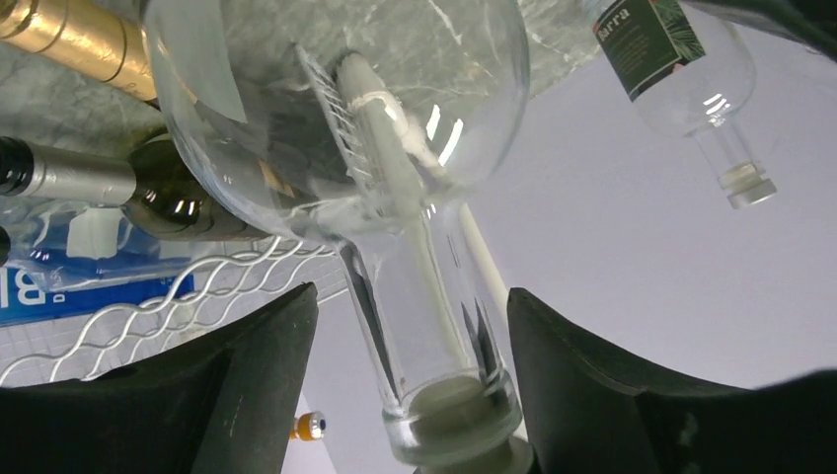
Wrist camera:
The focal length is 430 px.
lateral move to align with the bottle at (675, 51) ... right 20.7 cm
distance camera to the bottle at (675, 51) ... 34.4 cm
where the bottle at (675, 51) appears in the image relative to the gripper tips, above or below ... above
